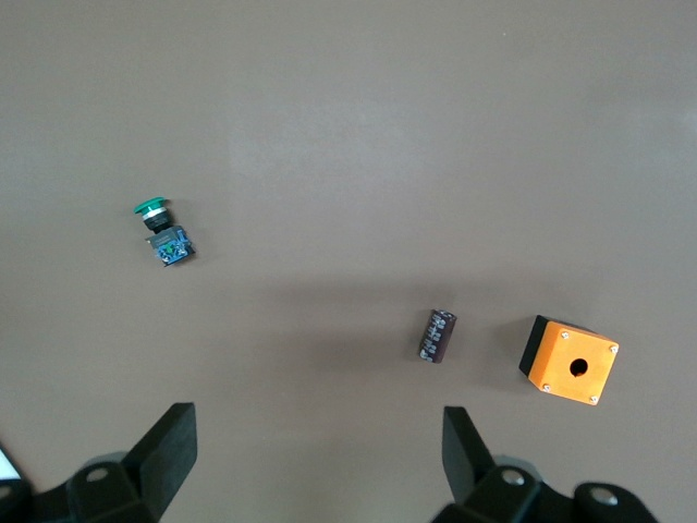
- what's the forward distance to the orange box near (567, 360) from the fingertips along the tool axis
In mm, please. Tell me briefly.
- 305 millimeters in the pointing direction.
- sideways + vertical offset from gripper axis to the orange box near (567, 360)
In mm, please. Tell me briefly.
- You'd move 262 millimeters to the right and 87 millimeters down.
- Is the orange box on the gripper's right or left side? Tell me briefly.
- Easy: right.
